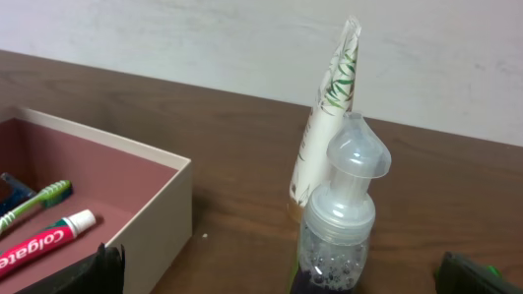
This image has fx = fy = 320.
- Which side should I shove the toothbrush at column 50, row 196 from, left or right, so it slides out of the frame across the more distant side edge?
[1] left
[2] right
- 1
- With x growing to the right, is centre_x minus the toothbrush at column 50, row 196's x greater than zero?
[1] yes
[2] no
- 1
